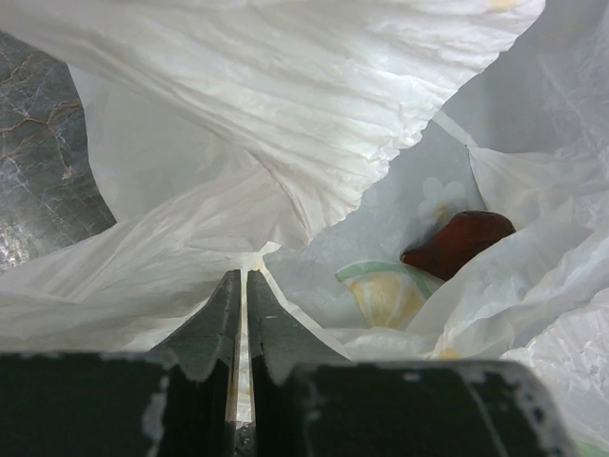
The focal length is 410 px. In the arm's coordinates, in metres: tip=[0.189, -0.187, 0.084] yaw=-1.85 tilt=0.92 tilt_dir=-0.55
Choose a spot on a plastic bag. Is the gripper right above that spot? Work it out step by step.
Plastic bag: at (303, 86)
Spot straight below the gripper: (197, 264)
Offset right in the image ≈ -0.002 m
Offset up in the image ≈ 0.055 m
Image right, in the arm's axes = (cos(yaw), sin(yaw)) = (cos(-1.85), sin(-1.85)) = (-0.276, -0.961)
Image up, in the arm's axes = (-sin(yaw), cos(yaw)) = (0.961, -0.276)
Move = offset right * image right + offset up * image up = -0.002 * (-0.276, -0.961) + 0.055 * (0.961, -0.276) = (0.053, -0.013) m
New position = tip + move = (0.189, -0.187) + (0.053, -0.013) = (0.242, -0.200) m
Length of the move = sqrt(0.053^2 + (-0.013)^2) = 0.055 m
Lined up (within 0.02 m)? 0.055 >= 0.02, so no
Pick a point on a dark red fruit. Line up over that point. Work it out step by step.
Dark red fruit: at (476, 228)
Spot straight below the gripper: (197, 264)
Offset right in the image ≈ 0.165 m
Offset up in the image ≈ 0.019 m
Image right, in the arm's axes = (cos(yaw), sin(yaw)) = (cos(-1.85), sin(-1.85)) = (-0.276, -0.961)
Image up, in the arm's axes = (-sin(yaw), cos(yaw)) = (0.961, -0.276)
Move = offset right * image right + offset up * image up = 0.165 * (-0.276, -0.961) + 0.019 * (0.961, -0.276) = (-0.027, -0.164) m
New position = tip + move = (0.189, -0.187) + (-0.027, -0.164) = (0.162, -0.351) m
Length of the move = sqrt((-0.027)^2 + (-0.164)^2) = 0.166 m
Already lined up (within 0.02 m)? 0.166 >= 0.02, so no
